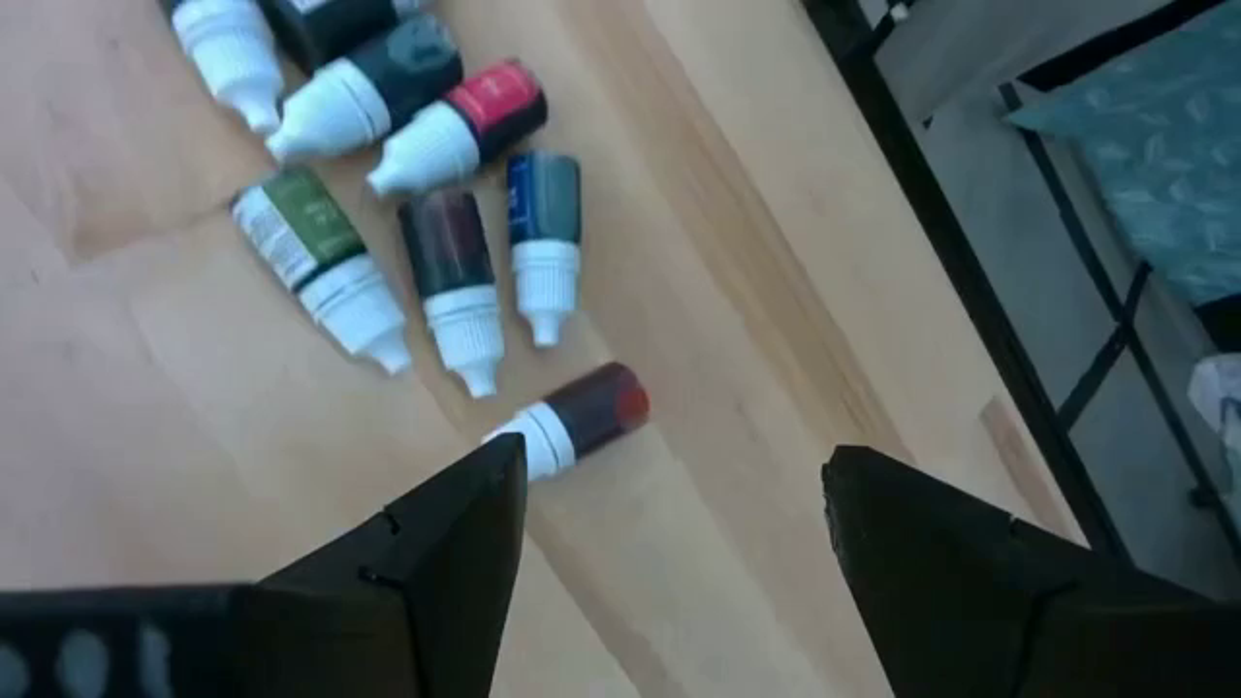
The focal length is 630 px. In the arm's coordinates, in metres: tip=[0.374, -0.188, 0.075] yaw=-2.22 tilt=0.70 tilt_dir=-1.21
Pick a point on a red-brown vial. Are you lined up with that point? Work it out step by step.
Red-brown vial: pixel (578, 415)
Going straight down, the gripper lands at: (569, 478)
Gap right in the image ≈ -0.003 m
Gap up in the image ≈ 0.014 m
Image right, in the arm's axes = (cos(yaw), sin(yaw)) = (cos(-2.22), sin(-2.22)) = (-0.605, -0.797)
Image up, in the arm's axes = (-sin(yaw), cos(yaw)) = (0.797, -0.605)
Move = gap right · image right + gap up · image up = -0.003 · (-0.605, -0.797) + 0.014 · (0.797, -0.605) = (0.013, -0.006) m
Goal = tip + move = (0.374, -0.188) + (0.013, -0.006) = (0.387, -0.194) m
Length of the move = √(0.013² + (-0.006)²) = 0.014 m
Lined up (within 0.02 m)? 0.014 < 0.02, so yes
